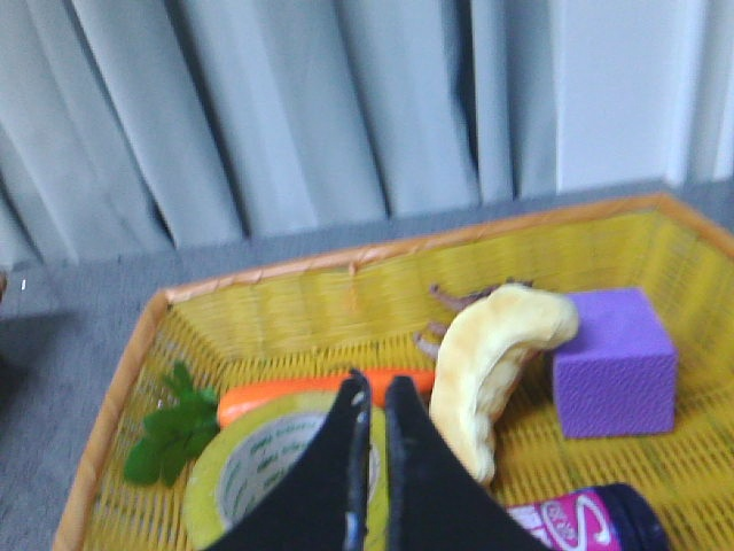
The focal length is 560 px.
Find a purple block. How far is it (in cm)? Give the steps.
Pixel: (614, 363)
Edges: (611, 290), (618, 435)
Size in pixels = sqrt((618 - 611)^2 + (435 - 290)^2) = 145 px
Actual size: about 8.3 cm
Distance = focal length * actual size / size in pixels = 560 * 8.3 / 145 = 32.1 cm
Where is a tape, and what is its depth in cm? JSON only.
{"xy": [248, 464], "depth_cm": 30.1}
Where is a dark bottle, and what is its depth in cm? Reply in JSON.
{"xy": [578, 524], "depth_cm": 23.5}
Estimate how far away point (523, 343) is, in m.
0.30
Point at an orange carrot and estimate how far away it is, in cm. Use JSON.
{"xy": [243, 400], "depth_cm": 34.3}
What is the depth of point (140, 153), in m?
0.55
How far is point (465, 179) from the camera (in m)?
0.60
